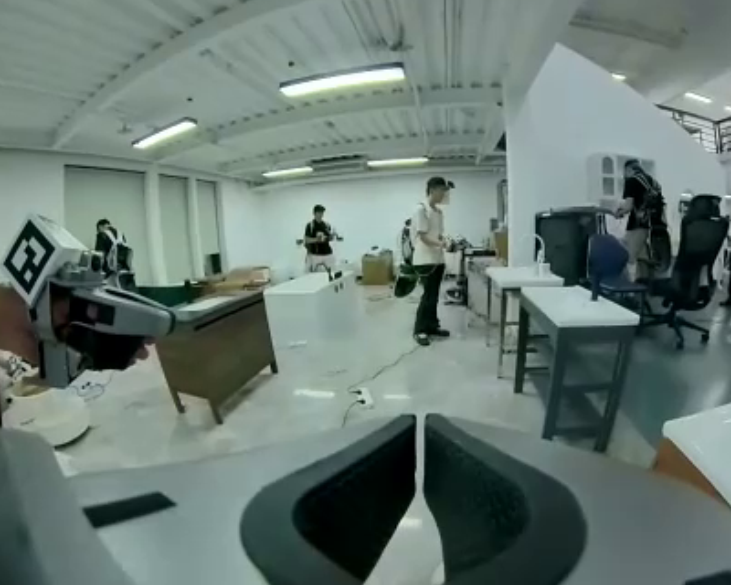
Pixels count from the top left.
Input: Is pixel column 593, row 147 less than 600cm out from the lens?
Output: yes
